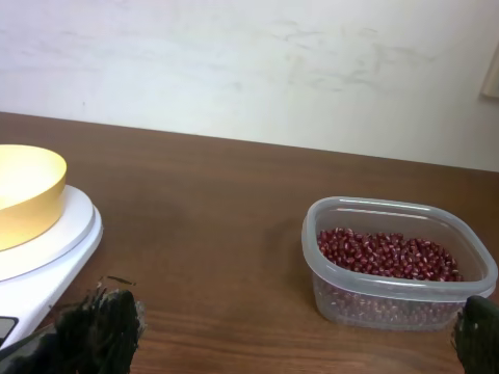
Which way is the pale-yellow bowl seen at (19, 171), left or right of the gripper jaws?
left
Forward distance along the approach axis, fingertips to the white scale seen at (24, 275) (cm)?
13.9 centimetres
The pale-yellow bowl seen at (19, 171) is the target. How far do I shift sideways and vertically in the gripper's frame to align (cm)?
27.4 centimetres to the left, 5.0 centimetres down
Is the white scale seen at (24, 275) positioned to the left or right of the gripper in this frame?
left
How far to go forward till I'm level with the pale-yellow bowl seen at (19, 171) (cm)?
22.5 centimetres
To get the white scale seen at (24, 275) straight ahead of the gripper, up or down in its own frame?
down
